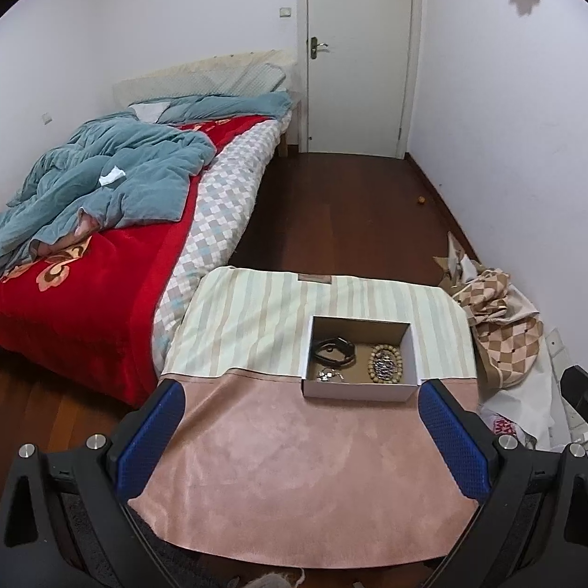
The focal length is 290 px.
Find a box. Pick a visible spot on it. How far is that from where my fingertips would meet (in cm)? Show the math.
Where the fingertips would meet: pixel (299, 372), depth: about 13.1 cm
Box: pixel (366, 333), depth: about 49.8 cm
Ahead = object depth - fingertip depth = 49.8 - 13.1 = 36.7 cm
Right of the fingertips: about 12.0 cm
Down from the fingertips: about 2.9 cm
Total distance = sqrt(ahead^2 + right^2 + down^2) = sqrt(36.7^2 + 12.0^2 + 2.9^2) = 38.7 cm
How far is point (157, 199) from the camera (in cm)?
69.5
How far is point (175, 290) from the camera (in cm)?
57.0
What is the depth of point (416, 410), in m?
0.431
